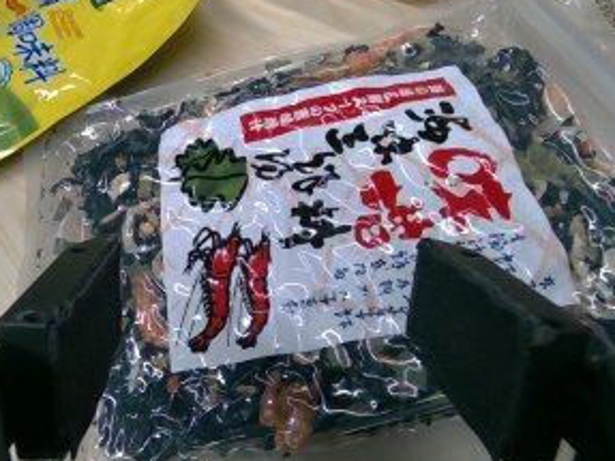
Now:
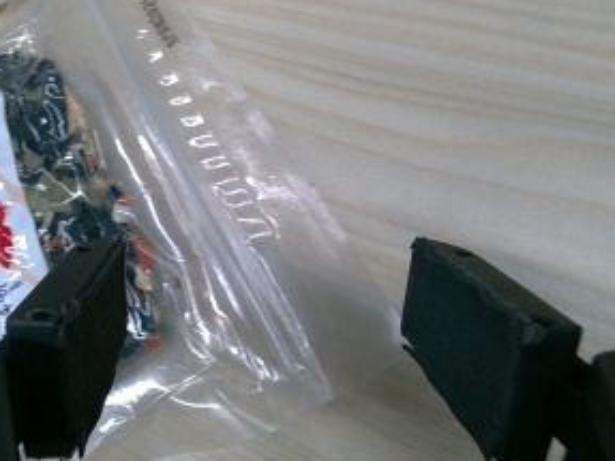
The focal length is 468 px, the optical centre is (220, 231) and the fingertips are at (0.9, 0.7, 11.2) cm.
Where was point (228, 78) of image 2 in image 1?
out of view
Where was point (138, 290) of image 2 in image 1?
out of view
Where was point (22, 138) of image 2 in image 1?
[495, 109]
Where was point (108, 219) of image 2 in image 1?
out of view
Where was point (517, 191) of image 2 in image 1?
out of view
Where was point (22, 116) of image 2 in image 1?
[491, 90]
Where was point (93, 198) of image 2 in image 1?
[593, 178]
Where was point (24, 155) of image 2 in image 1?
[504, 123]
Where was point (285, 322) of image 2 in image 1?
out of view
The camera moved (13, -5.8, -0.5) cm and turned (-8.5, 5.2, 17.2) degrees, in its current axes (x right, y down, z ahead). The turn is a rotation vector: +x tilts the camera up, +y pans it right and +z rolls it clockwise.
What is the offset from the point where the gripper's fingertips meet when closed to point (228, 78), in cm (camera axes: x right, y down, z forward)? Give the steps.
In image 1: out of view, so can't triangulate
Estimated depth ≈ 15.9 cm
Right of the camera = (x − centre x) × depth ÷ focal length = (228 − 220) × 15.9 ÷ 468 = 0.3 cm
Down from the camera = (y − centre y) × depth ÷ focal length = (78 − 231) × 15.9 ÷ 468 = -5.2 cm
From the fingertips = (right, down, depth) − fingertips = (0.3, -5.2, 15.9) − (0.9, 0.7, 11.2) = (-0.6, -5.9, 4.7) cm
Between the fingers? no
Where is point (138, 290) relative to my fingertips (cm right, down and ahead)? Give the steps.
In image 1: out of view, so can't triangulate
Estimated depth ≈ 13.8 cm
Right of the camera = (x − centre x) × depth ÷ focal length = (138 − 220) × 13.8 ÷ 468 = -2.4 cm
Down from the camera = (y − centre y) × depth ÷ focal length = (290 − 231) × 13.8 ÷ 468 = 1.7 cm
From the fingertips = (right, down, depth) − fingertips = (-2.4, 1.7, 13.8) − (0.9, 0.7, 11.2) = (-3.3, 1.0, 2.6) cm
Between the fingers? no
